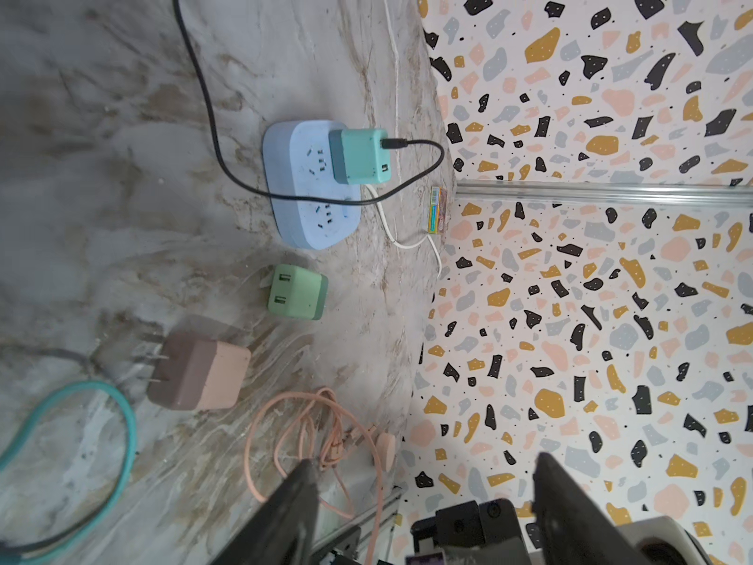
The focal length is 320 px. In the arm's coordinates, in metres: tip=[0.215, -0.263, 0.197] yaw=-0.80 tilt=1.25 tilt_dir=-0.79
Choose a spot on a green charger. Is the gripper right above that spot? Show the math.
Green charger: pixel (299, 287)
Going straight down, the gripper lands at: (46, 354)
Error right in the picture ≈ 0.139 m
Error up in the picture ≈ -0.026 m (as if seen from straight overhead; perspective puts the point's pixel above the landing spot)
Picture right, in the arm's axes = (cos(yaw), sin(yaw)) = (cos(-0.80), sin(-0.80)) = (0.697, -0.717)
Picture up, in the arm's axes = (-sin(yaw), cos(yaw)) = (0.717, 0.697)
Move = error right · picture right + error up · picture up = 0.139 · (0.697, -0.717) + (-0.026) · (0.717, 0.697) = (0.078, -0.118) m
New position = tip + move = (0.215, -0.263) + (0.078, -0.118) = (0.293, -0.381) m
Distance to move = √(0.078² + (-0.118)²) = 0.141 m
Lined up (within 0.02 m)? 0.141 ≥ 0.02, so no
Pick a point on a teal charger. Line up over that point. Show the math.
Teal charger: pixel (362, 159)
Going straight down, the gripper lands at: (46, 354)
Error right in the picture ≈ 0.197 m
Error up in the picture ≈ 0.064 m
Picture right, in the arm's axes = (cos(yaw), sin(yaw)) = (cos(-0.80), sin(-0.80)) = (0.697, -0.717)
Picture up, in the arm's axes = (-sin(yaw), cos(yaw)) = (0.717, 0.697)
Move = error right · picture right + error up · picture up = 0.197 · (0.697, -0.717) + 0.064 · (0.717, 0.697) = (0.183, -0.097) m
New position = tip + move = (0.215, -0.263) + (0.183, -0.097) = (0.398, -0.360) m
Distance to move = √(0.183² + (-0.097)²) = 0.207 m
Lined up already (within 0.02 m)? 0.207 ≥ 0.02, so no
